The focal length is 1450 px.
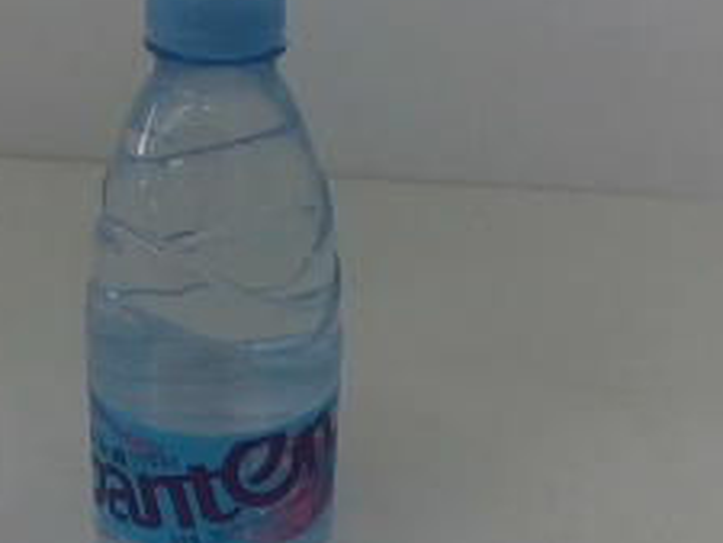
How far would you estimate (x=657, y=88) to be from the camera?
63.0 centimetres

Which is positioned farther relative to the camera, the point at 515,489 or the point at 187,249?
the point at 515,489

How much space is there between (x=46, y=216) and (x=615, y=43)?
0.249 metres

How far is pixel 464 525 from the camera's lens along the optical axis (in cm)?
42.7

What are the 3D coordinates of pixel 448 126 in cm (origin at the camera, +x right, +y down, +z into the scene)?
(3.8, -6.3, 63.9)

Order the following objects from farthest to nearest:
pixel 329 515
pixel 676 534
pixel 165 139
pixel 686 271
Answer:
pixel 686 271 > pixel 676 534 > pixel 329 515 > pixel 165 139

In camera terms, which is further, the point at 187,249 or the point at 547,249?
the point at 547,249

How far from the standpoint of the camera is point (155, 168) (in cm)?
33.0

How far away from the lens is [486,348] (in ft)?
1.717

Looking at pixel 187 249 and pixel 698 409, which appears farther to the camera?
pixel 698 409

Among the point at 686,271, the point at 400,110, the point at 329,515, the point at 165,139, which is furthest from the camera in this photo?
the point at 400,110

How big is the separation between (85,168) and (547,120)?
206 millimetres

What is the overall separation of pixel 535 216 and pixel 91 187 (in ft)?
0.632

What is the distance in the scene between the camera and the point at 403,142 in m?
0.643

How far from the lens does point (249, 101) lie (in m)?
0.327

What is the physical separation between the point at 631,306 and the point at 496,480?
0.459 ft

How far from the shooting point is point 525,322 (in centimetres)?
54.3

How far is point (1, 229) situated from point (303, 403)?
0.867 feet

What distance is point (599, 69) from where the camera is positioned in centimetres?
62.7

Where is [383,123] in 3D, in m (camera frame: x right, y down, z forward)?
(0.010, -0.065, 0.638)

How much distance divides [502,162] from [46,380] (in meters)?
0.251

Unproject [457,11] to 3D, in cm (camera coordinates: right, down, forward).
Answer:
(4.0, -10.9, 61.5)

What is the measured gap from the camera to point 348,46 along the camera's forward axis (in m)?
0.623
